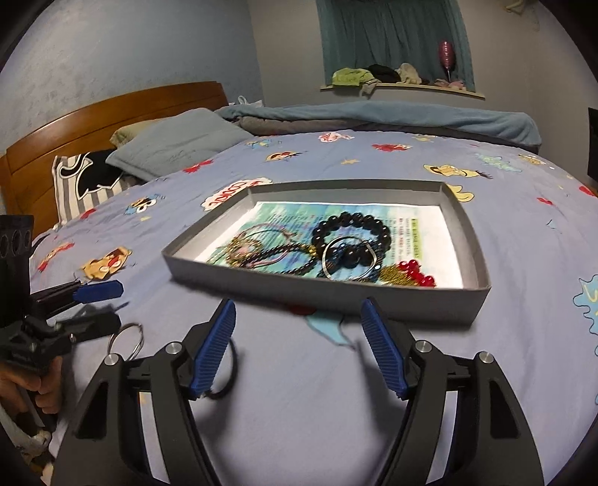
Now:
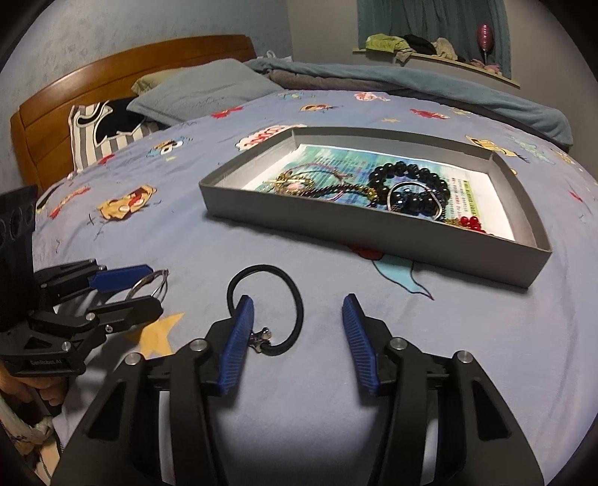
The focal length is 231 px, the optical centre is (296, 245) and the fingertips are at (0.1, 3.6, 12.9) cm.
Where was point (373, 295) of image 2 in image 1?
[300, 349]
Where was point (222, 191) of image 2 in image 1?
[179, 261]
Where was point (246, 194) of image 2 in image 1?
[198, 264]
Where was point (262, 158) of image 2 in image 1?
[220, 221]
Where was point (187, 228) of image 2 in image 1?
[156, 290]
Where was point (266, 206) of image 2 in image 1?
[216, 274]
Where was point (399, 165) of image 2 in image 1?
[343, 216]
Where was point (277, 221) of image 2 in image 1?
[227, 286]
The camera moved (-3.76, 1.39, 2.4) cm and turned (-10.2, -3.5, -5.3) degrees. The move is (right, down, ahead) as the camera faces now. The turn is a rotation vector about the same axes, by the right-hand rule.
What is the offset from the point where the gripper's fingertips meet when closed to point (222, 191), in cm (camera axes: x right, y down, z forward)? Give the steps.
In image 1: (179, 261)
Lens distortion: too large to triangulate
Estimated depth ≈ 18.3 cm
Right of the camera ≈ -6.2 cm
Down from the camera ≈ -4.5 cm
Offset = (right, down, depth) − fingertips = (-6.2, -4.5, 18.3) − (0.1, 3.6, 12.9) = (-6.3, -8.1, 5.4) cm
Between the fingers? no
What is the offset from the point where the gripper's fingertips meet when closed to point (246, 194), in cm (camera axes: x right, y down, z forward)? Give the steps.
In image 1: (198, 264)
Lens distortion: too large to triangulate
Estimated depth ≈ 17.1 cm
Right of the camera ≈ -3.8 cm
Down from the camera ≈ -3.9 cm
Offset = (right, down, depth) − fingertips = (-3.8, -3.9, 17.1) − (0.1, 3.6, 12.9) = (-3.9, -7.5, 4.2) cm
Between the fingers? no
